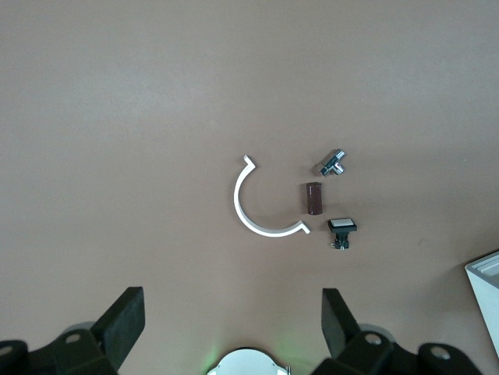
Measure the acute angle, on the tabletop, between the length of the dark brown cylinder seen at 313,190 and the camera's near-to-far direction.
approximately 8°

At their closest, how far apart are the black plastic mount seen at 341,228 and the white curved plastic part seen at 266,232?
approximately 4.0 centimetres

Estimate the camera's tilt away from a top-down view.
approximately 12°

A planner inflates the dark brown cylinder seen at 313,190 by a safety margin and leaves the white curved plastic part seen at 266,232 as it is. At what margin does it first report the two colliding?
approximately 2.0 centimetres

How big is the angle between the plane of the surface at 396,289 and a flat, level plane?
approximately 0°

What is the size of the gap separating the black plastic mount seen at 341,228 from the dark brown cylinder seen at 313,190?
approximately 2.9 centimetres

